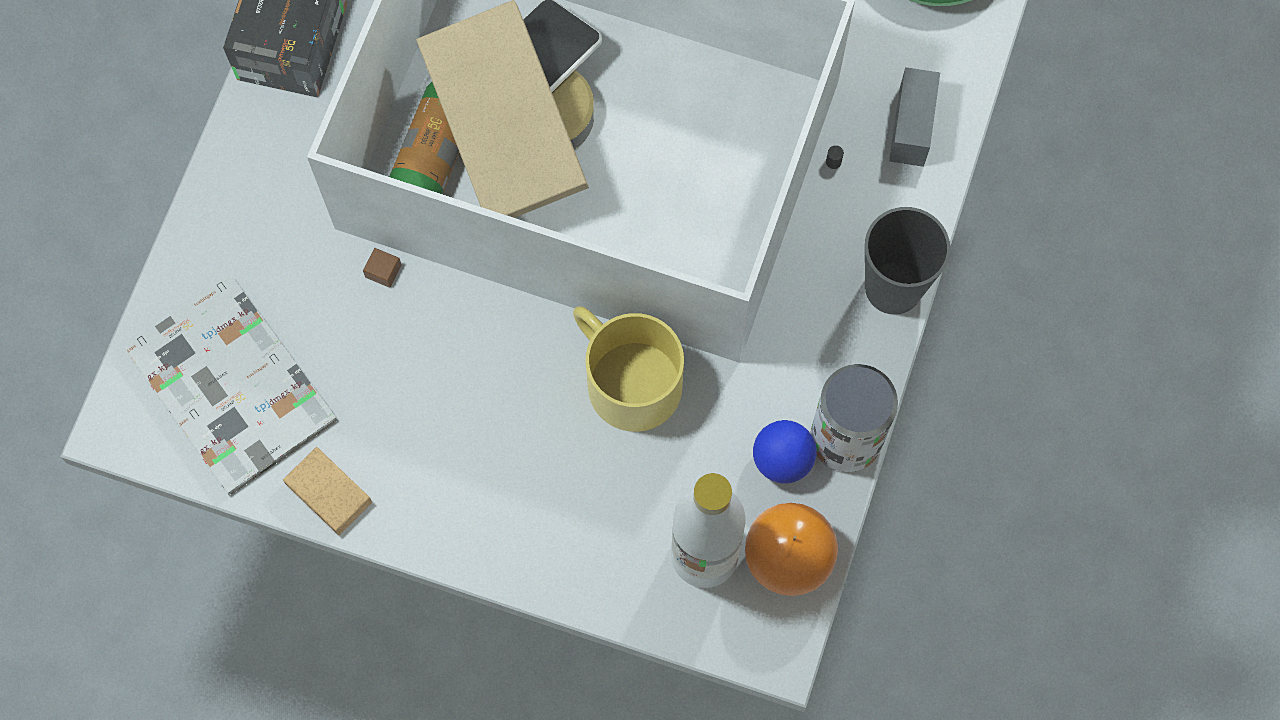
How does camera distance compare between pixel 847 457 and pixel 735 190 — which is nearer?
pixel 847 457

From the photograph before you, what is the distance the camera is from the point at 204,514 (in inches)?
104.43

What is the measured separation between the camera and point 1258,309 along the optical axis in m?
2.735

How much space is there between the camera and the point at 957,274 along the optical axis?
108.29 inches

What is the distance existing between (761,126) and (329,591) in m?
0.979

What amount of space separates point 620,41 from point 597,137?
0.103 metres

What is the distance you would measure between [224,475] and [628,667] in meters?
0.869

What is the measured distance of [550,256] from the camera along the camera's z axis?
179.9 cm

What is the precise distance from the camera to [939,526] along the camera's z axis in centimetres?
264.6

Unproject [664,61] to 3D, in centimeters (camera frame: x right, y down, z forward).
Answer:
(2.4, -28.7, 198.5)

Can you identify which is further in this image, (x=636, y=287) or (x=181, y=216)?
(x=181, y=216)

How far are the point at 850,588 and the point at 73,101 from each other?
49.00 inches

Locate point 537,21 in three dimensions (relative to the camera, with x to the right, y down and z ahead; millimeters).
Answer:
(-97, -319, 1946)

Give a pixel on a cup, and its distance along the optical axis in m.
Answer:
(903, 258), 1.910 m

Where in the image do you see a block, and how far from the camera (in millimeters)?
(914, 117), 1921 millimeters

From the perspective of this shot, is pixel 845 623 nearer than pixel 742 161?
No

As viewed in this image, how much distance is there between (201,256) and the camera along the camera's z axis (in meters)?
1.928

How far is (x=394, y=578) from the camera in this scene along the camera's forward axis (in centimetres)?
262.7

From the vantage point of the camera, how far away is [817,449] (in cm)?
184.7
